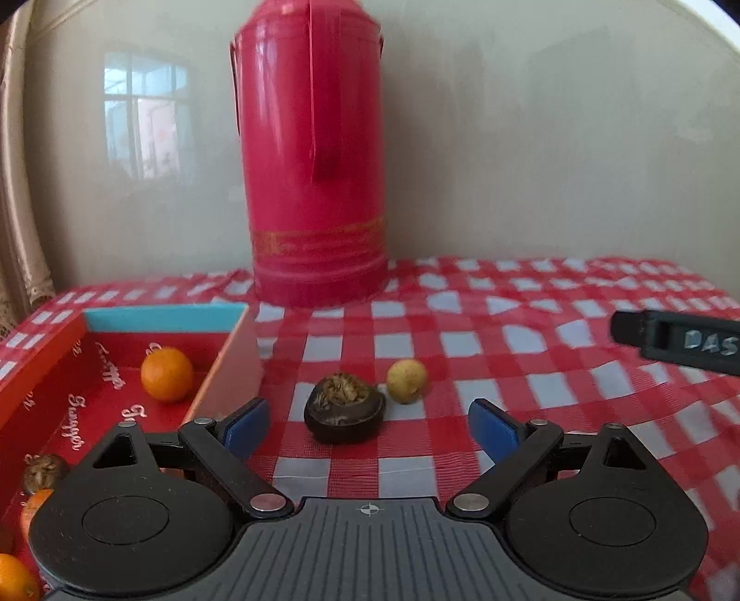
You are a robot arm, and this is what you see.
**does the small yellow fruit seen at (405, 381) sit further than 39 centimeters away from the lens**
No

**Point to the tall red thermos, then give the depth in cm.**
(314, 186), 27.6 centimeters

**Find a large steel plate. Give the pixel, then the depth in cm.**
I don't see any large steel plate in this image.

**Distance of the dark brown fruit seen at (343, 409) from the lens?**
18.3 centimeters

**please estimate depth for the surface at (181, 52)**
31.5 centimeters

**So how far away from us is the surface at (159, 272) in this picture?**
46.8 centimeters

**Find a red box. Give the pixel, then the depth in cm.**
(227, 370), 17.0 centimeters

